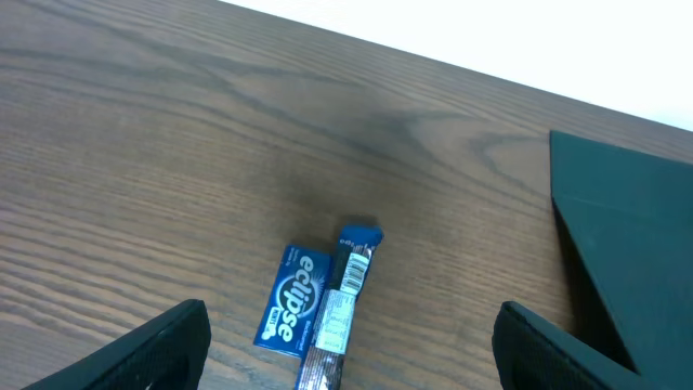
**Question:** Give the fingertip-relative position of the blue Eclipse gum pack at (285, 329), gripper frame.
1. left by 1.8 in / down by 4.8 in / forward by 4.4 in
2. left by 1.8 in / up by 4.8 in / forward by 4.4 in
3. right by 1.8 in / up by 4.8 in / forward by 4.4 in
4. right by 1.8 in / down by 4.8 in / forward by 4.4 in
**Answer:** 1. left by 1.8 in / down by 4.8 in / forward by 4.4 in

